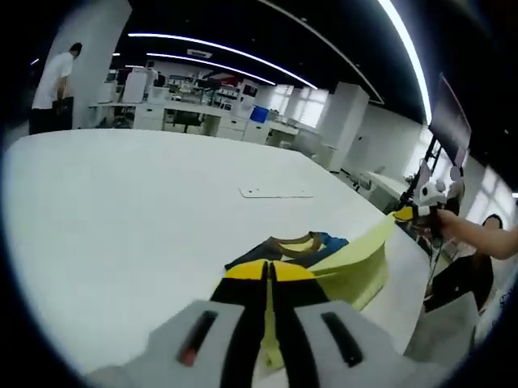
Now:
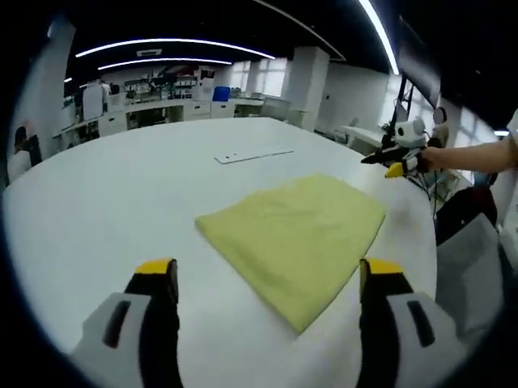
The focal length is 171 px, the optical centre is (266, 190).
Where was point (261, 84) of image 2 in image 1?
[300, 112]
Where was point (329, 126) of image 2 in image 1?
[355, 168]
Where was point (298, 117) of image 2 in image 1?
[328, 153]
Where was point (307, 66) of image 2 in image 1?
[346, 103]
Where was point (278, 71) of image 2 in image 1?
[318, 102]
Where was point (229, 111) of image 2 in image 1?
[263, 133]
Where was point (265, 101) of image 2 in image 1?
[300, 131]
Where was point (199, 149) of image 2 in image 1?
[226, 174]
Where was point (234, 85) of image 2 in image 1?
[273, 106]
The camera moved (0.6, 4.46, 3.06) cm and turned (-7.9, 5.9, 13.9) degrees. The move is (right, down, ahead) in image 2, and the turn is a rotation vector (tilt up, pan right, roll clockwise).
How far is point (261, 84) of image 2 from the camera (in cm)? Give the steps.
In image 1: (300, 112)
Lens distortion: too large to triangulate
Depth by eye ≈ 526.0 cm
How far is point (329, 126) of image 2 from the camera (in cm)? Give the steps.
In image 1: (355, 168)
Lens distortion: too large to triangulate
Depth by eye ≈ 477.2 cm
